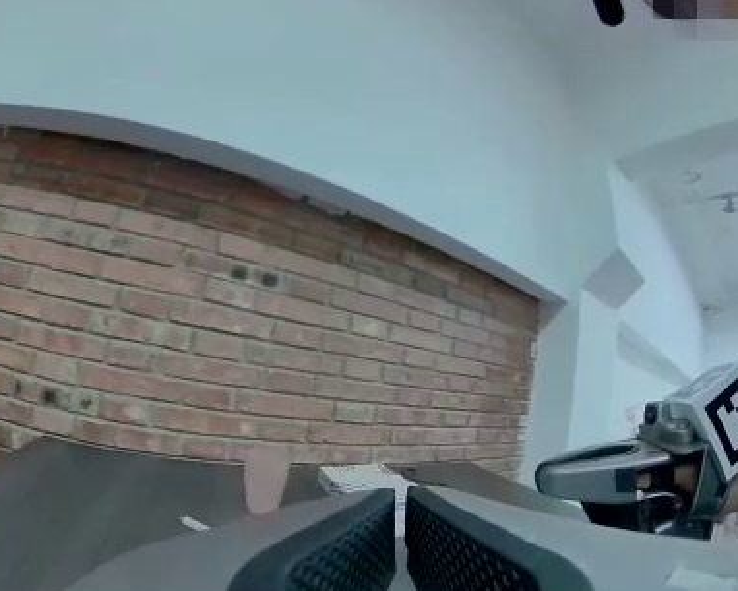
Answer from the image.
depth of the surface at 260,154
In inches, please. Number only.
24.4
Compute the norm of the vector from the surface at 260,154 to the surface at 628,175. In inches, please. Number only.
64.3
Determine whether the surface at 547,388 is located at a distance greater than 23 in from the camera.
yes
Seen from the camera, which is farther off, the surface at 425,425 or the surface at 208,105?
surface at 425,425
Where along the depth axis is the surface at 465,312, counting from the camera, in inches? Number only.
38.2
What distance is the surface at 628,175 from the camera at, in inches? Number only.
44.6
